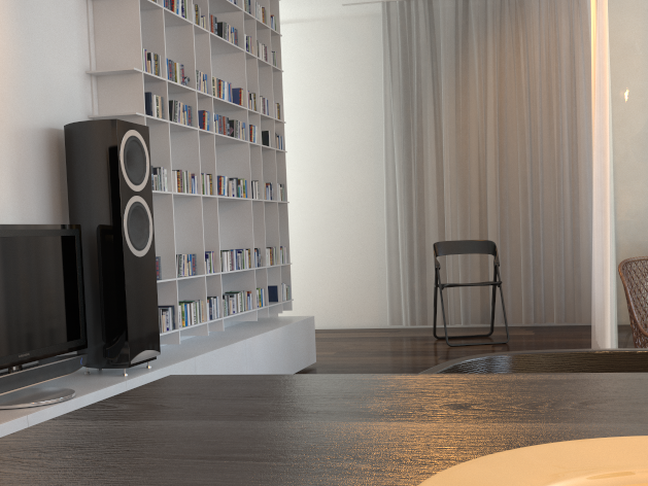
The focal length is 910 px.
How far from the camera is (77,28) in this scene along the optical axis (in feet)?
13.0

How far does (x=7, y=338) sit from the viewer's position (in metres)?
3.08

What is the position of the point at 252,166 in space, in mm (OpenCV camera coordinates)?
(-420, -455, 5492)

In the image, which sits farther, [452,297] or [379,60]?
[379,60]

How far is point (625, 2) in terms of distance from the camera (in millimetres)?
4388

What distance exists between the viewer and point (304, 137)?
8264mm

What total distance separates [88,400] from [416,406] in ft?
8.29

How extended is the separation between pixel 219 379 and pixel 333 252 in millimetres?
7083

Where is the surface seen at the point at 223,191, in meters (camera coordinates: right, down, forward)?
(-0.53, -0.27, 4.91)

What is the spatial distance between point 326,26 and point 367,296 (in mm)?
2424

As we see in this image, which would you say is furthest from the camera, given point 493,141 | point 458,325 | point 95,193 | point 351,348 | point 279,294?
point 458,325

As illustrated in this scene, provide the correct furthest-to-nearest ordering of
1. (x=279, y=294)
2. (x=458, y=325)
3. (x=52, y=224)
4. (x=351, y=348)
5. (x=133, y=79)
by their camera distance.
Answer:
(x=458, y=325)
(x=351, y=348)
(x=279, y=294)
(x=133, y=79)
(x=52, y=224)

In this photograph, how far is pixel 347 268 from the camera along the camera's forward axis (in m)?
8.18

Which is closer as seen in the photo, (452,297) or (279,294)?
(279,294)

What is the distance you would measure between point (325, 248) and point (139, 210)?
455cm

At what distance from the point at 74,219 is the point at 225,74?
1895 millimetres

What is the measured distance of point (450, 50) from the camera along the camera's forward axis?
7584mm

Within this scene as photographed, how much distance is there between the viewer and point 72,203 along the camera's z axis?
12.1 ft

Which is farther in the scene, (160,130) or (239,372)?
(239,372)

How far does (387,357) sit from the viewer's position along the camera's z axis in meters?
6.18

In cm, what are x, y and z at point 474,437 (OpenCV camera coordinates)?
(13, 16, 75)

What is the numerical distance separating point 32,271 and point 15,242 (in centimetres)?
13

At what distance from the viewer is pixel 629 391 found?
0.92 m
